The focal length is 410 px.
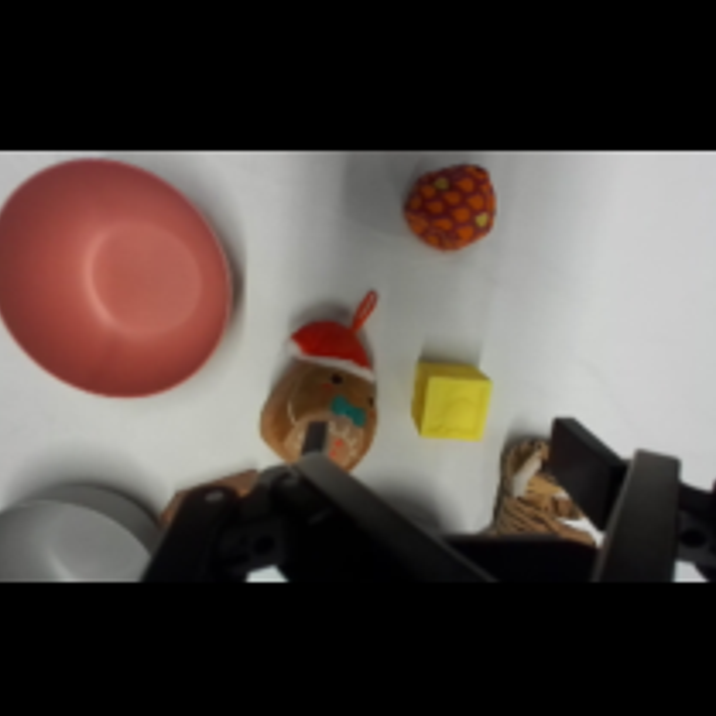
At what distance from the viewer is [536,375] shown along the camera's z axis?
0.406 metres

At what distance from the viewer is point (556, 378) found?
40.8 centimetres

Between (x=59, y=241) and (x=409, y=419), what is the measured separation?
1.113 ft

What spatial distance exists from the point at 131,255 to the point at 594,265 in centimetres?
41.3

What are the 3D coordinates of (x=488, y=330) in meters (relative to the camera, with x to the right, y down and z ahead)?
(0.123, -0.026, 0.393)

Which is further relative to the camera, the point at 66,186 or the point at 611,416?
the point at 611,416

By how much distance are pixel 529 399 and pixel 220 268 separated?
31.3 centimetres

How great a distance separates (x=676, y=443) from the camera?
16.99 inches

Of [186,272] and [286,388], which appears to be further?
[186,272]

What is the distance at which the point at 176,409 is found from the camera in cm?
39.5

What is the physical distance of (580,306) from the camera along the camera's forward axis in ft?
1.288

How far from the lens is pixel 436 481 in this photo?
428mm

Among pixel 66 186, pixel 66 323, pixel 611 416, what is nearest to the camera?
pixel 66 186

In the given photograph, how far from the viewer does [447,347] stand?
395 mm

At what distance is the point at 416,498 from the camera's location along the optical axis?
1.414ft

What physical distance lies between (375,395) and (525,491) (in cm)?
17.4

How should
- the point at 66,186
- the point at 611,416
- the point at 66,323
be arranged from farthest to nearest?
the point at 611,416 → the point at 66,323 → the point at 66,186

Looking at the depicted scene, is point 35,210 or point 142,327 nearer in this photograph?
point 35,210

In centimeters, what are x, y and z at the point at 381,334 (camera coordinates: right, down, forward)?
(2.2, -2.2, 38.8)

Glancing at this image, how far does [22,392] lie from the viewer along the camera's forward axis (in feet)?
1.261

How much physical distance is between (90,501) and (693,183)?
1.989 feet

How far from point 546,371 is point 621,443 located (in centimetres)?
12.0

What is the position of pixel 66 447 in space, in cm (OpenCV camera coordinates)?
(-28.2, 8.7, 39.9)
